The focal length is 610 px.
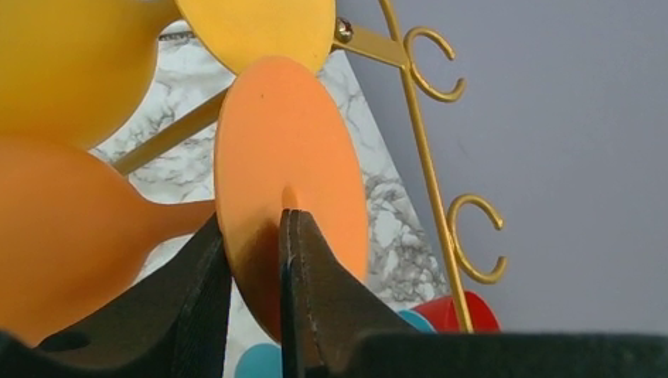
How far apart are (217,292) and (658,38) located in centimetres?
66.0

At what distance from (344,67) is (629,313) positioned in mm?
444

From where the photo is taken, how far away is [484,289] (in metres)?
0.832

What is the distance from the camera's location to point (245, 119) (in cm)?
14.7

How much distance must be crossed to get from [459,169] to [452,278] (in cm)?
58.6

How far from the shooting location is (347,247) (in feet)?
0.575

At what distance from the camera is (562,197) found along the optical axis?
0.741 meters

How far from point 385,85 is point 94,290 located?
0.680 metres

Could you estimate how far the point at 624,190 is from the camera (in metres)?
0.699

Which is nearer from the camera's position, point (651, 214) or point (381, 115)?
point (651, 214)

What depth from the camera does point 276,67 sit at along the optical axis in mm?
159

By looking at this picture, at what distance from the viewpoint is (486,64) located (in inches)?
29.62

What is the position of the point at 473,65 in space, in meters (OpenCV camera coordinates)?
(0.170, -0.153, 0.763)

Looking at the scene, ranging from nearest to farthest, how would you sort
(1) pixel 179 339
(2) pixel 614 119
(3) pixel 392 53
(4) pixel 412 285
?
1. (1) pixel 179 339
2. (3) pixel 392 53
3. (2) pixel 614 119
4. (4) pixel 412 285

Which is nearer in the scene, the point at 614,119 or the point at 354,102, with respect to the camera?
the point at 614,119

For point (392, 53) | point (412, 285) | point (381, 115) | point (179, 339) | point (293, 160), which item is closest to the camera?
point (179, 339)

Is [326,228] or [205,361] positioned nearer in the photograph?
[205,361]

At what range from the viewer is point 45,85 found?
0.711 feet

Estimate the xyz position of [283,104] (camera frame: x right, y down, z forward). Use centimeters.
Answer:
(-1.4, -2.3, 16.1)

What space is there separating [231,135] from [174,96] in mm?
465

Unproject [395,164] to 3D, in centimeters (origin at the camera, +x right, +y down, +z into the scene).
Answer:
(8.0, -3.3, 82.3)

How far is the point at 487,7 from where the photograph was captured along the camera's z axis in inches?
28.85

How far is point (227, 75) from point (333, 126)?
0.488 m
